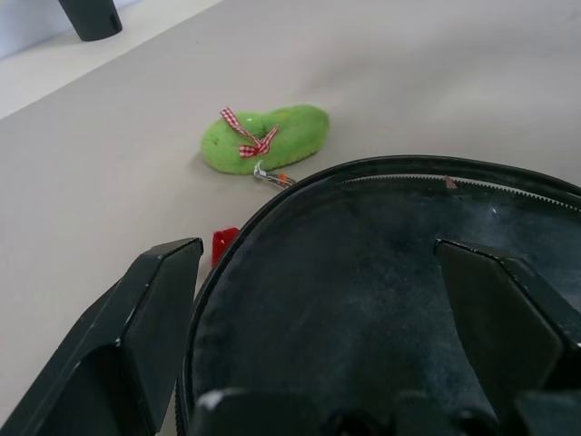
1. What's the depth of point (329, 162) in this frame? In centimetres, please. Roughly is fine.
22 cm
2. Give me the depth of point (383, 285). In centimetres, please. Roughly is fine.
14 cm
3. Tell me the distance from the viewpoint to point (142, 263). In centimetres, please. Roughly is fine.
7 cm
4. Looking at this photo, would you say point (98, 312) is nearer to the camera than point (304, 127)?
yep
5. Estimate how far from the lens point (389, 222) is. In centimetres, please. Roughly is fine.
16 cm
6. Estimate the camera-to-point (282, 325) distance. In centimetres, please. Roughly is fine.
14 cm
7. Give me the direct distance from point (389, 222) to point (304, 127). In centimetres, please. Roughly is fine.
9 cm
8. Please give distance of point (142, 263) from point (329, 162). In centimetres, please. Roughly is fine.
16 cm
